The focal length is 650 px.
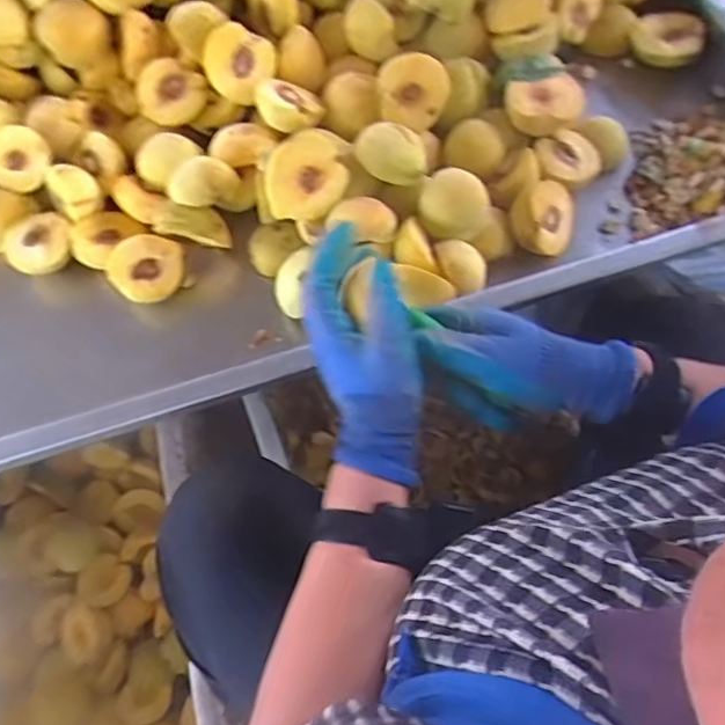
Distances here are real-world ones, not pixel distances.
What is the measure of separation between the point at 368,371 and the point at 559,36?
0.512 m

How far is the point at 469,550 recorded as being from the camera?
14.25 inches

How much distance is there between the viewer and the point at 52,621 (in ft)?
2.909

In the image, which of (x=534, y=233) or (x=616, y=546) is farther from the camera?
(x=534, y=233)

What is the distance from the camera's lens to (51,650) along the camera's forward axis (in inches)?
34.32

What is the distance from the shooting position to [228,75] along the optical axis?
704mm

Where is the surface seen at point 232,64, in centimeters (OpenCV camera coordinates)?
(-13.9, -31.7, 69.3)

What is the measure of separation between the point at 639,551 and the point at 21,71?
0.775 meters

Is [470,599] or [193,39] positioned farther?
[193,39]

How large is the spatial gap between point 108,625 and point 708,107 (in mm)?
935

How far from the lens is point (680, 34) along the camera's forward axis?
27.04 inches

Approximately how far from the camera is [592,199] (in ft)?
2.096

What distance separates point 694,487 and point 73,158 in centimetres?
65.2

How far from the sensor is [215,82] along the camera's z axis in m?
0.715

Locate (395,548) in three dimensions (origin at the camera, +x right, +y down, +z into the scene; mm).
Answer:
(26, 149, 519)

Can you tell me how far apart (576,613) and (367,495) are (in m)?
0.180

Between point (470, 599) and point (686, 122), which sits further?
point (686, 122)

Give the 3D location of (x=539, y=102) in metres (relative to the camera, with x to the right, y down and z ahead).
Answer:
(0.173, -0.255, 0.642)

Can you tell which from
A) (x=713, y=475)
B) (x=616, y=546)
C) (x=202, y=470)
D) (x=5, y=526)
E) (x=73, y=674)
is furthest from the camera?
(x=5, y=526)

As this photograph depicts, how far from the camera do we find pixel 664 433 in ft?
1.486

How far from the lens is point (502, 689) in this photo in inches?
9.91

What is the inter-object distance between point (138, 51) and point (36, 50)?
0.108 m

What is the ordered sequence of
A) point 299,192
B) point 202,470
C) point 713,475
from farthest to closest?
point 299,192, point 202,470, point 713,475
